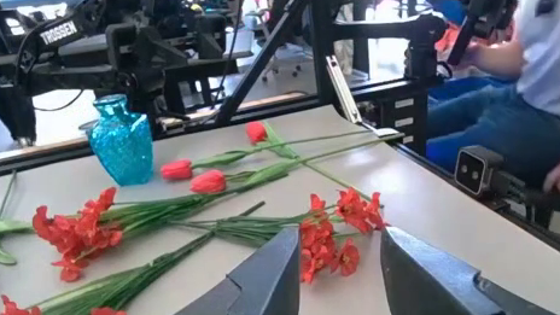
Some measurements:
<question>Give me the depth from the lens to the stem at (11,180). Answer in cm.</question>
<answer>62 centimeters</answer>
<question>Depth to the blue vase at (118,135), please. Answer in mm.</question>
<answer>546 millimeters</answer>
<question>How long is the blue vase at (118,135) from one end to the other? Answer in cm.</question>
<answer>13 centimeters</answer>
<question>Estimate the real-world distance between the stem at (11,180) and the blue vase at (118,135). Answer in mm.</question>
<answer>232 millimeters</answer>
